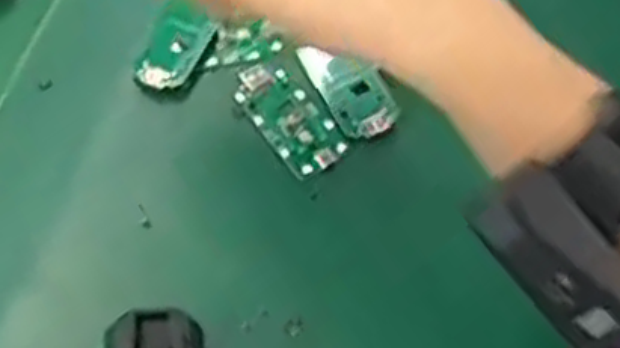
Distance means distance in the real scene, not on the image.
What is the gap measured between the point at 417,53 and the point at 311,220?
0.409ft

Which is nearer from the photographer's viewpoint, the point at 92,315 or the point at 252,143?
the point at 92,315

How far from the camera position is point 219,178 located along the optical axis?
47.6 cm

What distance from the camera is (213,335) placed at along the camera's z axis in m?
0.437

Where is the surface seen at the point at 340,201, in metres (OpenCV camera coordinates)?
(0.014, 0.013, 0.479)

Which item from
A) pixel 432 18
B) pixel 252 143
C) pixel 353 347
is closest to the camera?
pixel 432 18

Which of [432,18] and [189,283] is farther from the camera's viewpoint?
[189,283]

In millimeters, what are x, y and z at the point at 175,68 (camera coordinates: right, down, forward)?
(-66, -52, 495)

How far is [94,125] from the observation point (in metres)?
0.481

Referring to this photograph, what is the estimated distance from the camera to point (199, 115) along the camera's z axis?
49.2cm

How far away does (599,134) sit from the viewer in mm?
361

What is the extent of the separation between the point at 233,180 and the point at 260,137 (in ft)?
0.090

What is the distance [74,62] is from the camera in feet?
1.628

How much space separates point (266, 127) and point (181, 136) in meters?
0.041

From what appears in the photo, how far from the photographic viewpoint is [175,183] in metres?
0.472

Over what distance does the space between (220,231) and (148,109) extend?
0.242ft

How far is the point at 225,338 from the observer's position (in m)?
0.437

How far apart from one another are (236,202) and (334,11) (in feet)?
0.410

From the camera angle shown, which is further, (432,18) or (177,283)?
(177,283)

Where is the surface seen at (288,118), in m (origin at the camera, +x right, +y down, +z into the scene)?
(-0.011, -0.027, 0.495)

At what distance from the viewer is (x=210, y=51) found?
1.666 ft

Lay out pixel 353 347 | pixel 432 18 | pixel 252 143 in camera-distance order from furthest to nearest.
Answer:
pixel 252 143
pixel 353 347
pixel 432 18

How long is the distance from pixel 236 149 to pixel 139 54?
2.74 inches
